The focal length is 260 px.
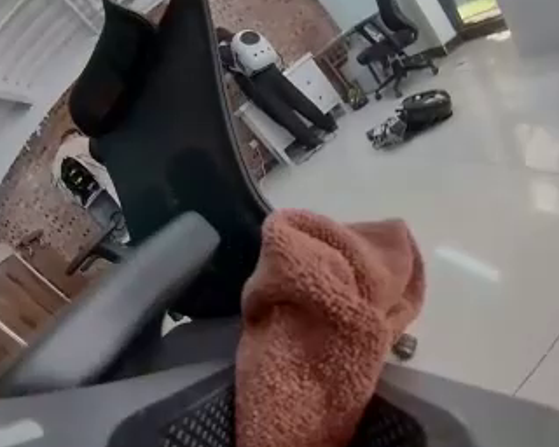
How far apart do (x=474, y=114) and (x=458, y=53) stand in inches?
55.16

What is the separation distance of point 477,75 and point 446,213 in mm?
1312

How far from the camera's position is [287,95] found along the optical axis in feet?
8.067

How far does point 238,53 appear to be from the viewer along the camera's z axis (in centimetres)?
212.4

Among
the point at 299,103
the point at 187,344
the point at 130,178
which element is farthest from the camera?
the point at 299,103

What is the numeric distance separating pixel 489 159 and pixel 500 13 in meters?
1.953

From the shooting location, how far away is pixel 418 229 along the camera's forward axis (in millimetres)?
868

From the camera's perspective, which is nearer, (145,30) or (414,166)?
(145,30)

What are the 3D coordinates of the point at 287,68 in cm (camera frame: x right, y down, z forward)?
(7.0, -170.6, 266.9)

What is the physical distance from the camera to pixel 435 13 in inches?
73.21

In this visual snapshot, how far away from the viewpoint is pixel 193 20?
345 millimetres

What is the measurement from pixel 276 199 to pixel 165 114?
5.911ft

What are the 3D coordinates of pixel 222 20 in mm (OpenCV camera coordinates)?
(-696, -2386, 2640)

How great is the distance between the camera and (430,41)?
80.20 inches

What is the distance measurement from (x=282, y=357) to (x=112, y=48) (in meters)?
0.638

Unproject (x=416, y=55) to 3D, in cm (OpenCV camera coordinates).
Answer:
(141.1, -178.1, 228.1)

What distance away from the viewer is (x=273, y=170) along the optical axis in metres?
3.184

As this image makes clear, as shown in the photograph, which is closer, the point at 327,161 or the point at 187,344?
the point at 187,344

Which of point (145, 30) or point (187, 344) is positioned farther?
point (187, 344)

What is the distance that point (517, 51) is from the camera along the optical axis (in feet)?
3.854

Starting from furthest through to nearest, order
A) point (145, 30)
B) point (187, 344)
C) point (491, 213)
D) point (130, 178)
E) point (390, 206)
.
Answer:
point (390, 206) > point (491, 213) > point (130, 178) > point (187, 344) > point (145, 30)

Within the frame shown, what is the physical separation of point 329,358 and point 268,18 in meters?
3.673

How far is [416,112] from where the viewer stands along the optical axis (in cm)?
127.6
